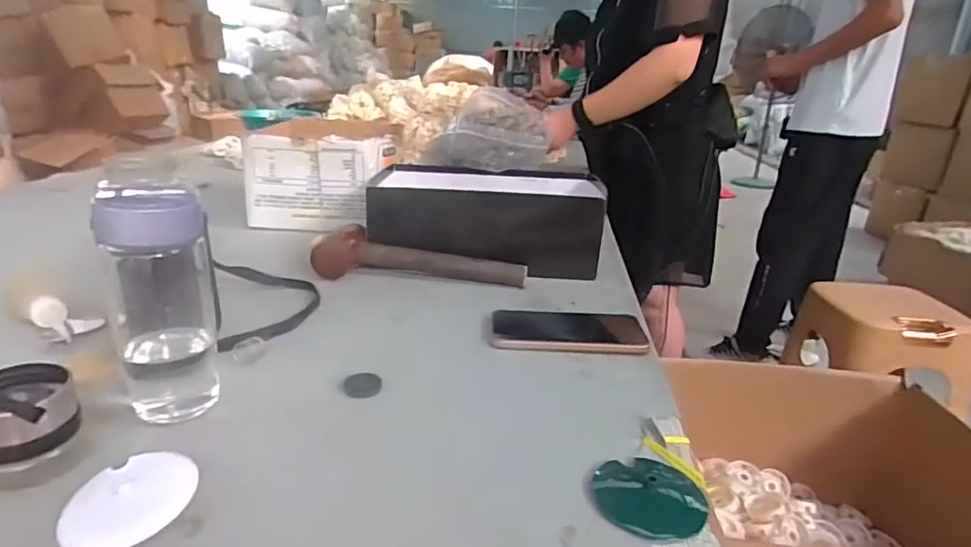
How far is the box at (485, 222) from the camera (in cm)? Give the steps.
Endpoints: (365, 213), (604, 227)
Real span: about 35.7 cm
Apparent span = sqrt((604 - 365)^2 + (227 - 213)^2) = 239 px
Focal length: about 560 px
Distance from the camera = focal length * real span / apparent span = 560 * 35.7 / 239 = 83.6 cm
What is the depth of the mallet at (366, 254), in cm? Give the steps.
Endpoints: (310, 257), (526, 267)
Real span: about 28.5 cm
Apparent span = sqrt((526 - 310)^2 + (267 - 257)^2) = 216 px
Distance from the camera = focal length * real span / apparent span = 560 * 28.5 / 216 = 73.9 cm
